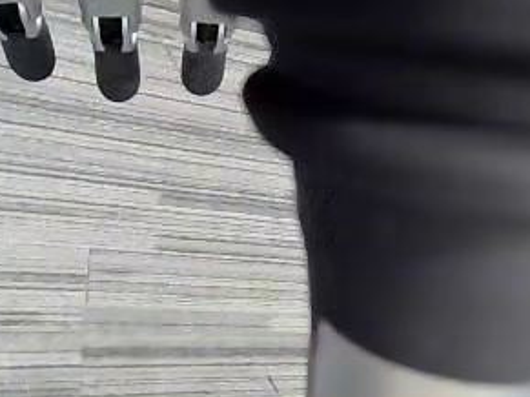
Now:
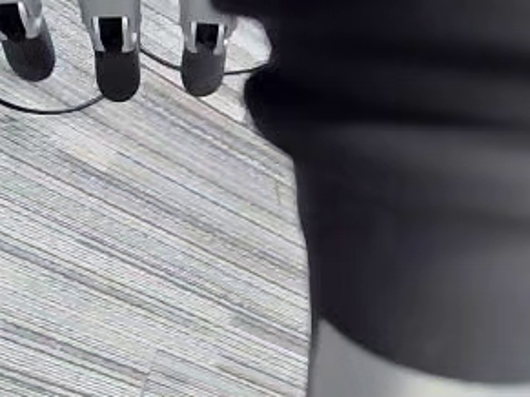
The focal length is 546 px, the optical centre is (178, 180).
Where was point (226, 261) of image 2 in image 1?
[135, 143]
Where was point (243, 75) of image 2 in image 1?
out of view
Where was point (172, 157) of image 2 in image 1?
hidden
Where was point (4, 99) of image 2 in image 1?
out of view
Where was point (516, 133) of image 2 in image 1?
on the gripper
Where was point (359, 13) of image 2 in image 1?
on the gripper
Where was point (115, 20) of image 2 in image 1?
on the gripper
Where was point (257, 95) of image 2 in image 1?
on the gripper
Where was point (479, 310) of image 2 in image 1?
on the gripper
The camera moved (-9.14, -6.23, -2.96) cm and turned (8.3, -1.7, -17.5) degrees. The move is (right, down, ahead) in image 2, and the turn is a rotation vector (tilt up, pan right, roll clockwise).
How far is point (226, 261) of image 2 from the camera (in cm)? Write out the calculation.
In image 1: (135, 143)
Lens distortion: small
Without the rotation = (135, 143) rotated by (-8.3, 1.7, 17.5) degrees = (152, 212)
Parallax in x = 152 - 226 = -74 px
Pixels from centre = 152 - 178 = -26 px
Depth = (focal length * move right - pixels from centre * move ahead) / parallax = (546 * (-9.14) - (-26) * (-2.96)) / (-74) = (-4990.44 - 76.96) / (-74) = -5067.4 / (-74) = 68.5 cm
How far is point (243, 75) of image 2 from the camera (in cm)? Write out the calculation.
In image 1: out of view, so can't triangulate
Depth by eye ≈ 74.3 cm
